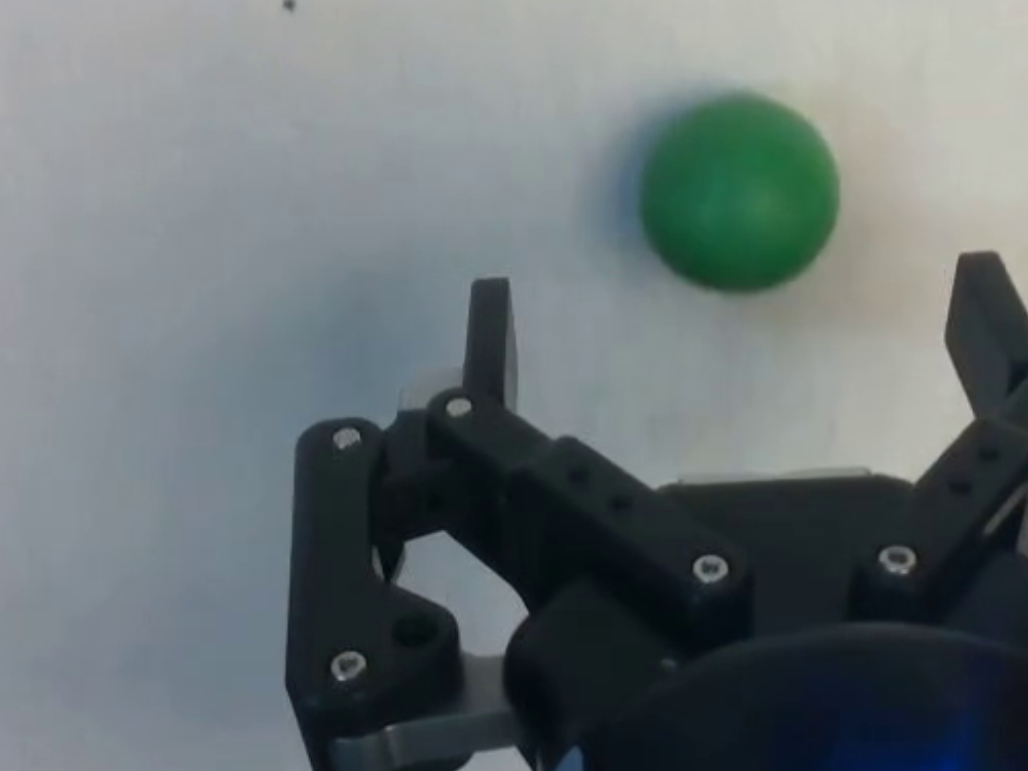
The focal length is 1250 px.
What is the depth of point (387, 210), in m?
0.306
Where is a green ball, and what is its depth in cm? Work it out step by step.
Position in the image: (739, 179)
Endpoints: (642, 193), (837, 193)
Apparent size = 837 - 642 = 195 px
Actual size ≈ 4.2 cm
Depth = focal length · actual size / apparent size = 1250 · 4.2 / 195 = 26.9 cm
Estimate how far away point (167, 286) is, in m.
0.319
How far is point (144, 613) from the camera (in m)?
0.387
